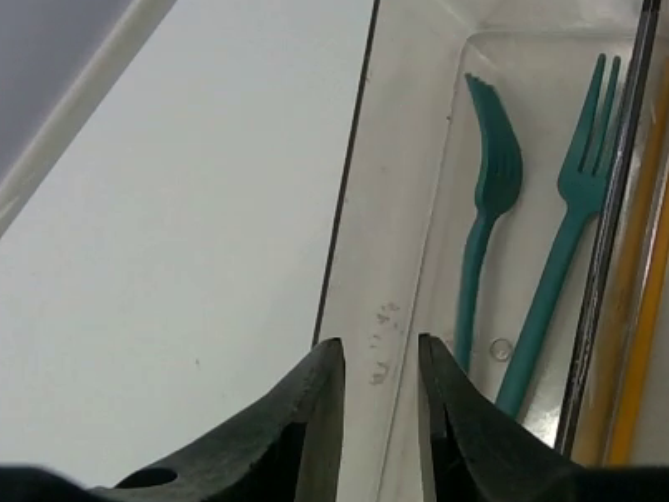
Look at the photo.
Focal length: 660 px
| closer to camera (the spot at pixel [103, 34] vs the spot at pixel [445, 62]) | The spot at pixel [445, 62] |
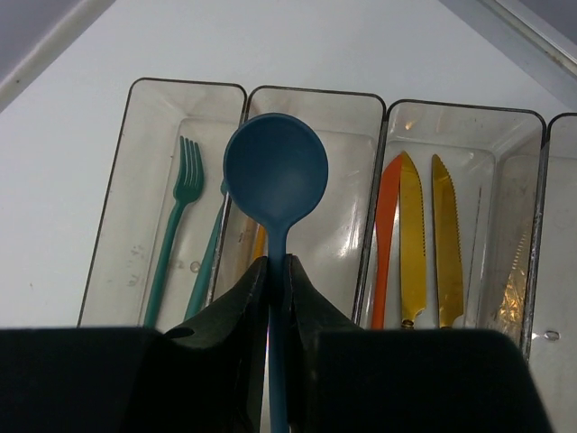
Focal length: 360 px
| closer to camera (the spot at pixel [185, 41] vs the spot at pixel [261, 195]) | The spot at pixel [261, 195] |
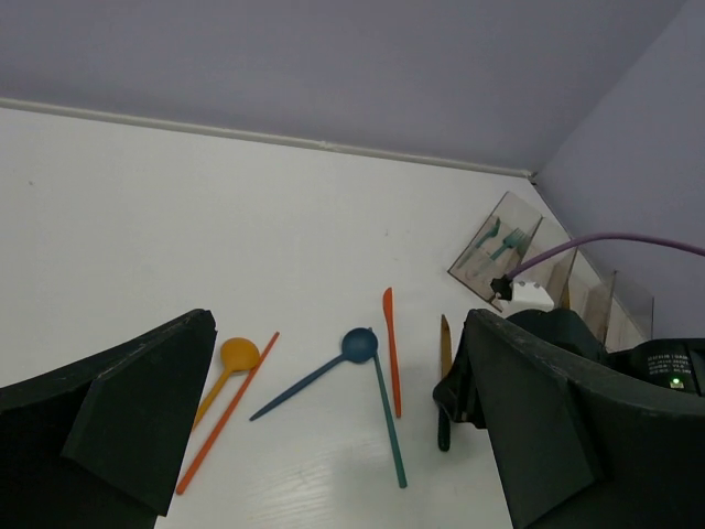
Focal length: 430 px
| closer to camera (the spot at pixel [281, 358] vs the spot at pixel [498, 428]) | The spot at pixel [498, 428] |
